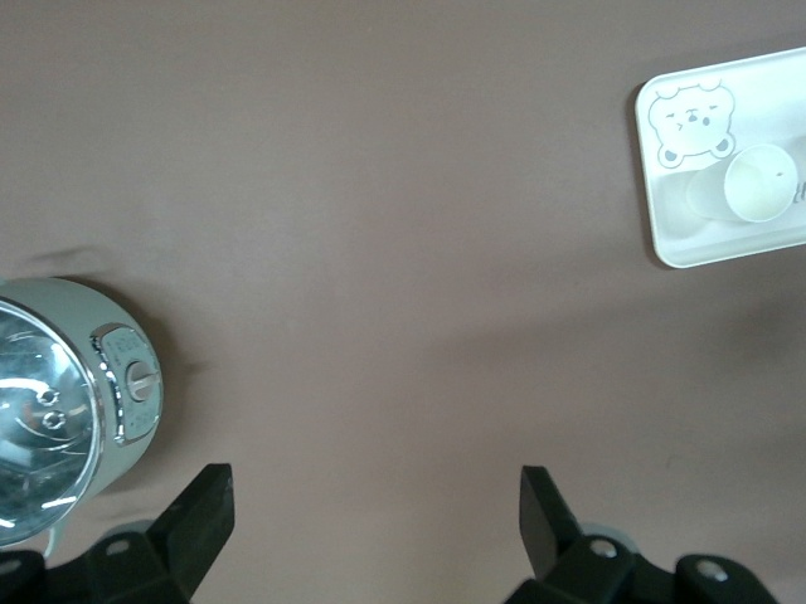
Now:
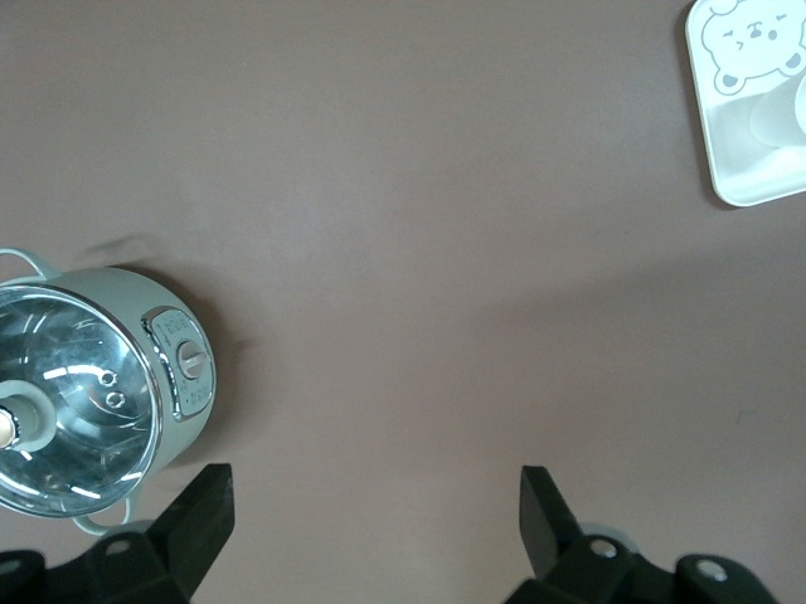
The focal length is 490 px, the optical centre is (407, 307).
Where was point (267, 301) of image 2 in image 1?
[224, 325]
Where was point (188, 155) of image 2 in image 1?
[155, 171]
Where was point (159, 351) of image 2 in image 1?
[106, 369]
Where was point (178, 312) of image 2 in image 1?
[130, 331]
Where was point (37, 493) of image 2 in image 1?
out of view
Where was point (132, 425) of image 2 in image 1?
[63, 448]
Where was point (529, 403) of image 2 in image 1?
[478, 440]
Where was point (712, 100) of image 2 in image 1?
[655, 171]
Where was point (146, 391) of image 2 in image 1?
[84, 412]
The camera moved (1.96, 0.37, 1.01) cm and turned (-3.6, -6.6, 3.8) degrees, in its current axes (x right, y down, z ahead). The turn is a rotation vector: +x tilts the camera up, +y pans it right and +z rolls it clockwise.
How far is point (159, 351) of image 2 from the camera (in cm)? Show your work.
Match in image 1: (106, 369)
Lens distortion: small
Without the rotation = (106, 369) rotated by (3.6, 6.6, -3.8) degrees = (184, 352)
Parallax in x = 184 - 159 = 25 px
Pixels from centre = 184 - 407 = -223 px
Depth = (focal length · move right - pixels from centre · move ahead) / parallax = (490 · 1.96 - (-223) · 1.01) / 25 = (960.4 - (-225.23)) / 25 = 1185.63 / 25 = 47.4 cm
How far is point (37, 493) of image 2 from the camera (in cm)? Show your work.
Match in image 1: out of view, so can't triangulate
Estimated depth ≈ 50.7 cm
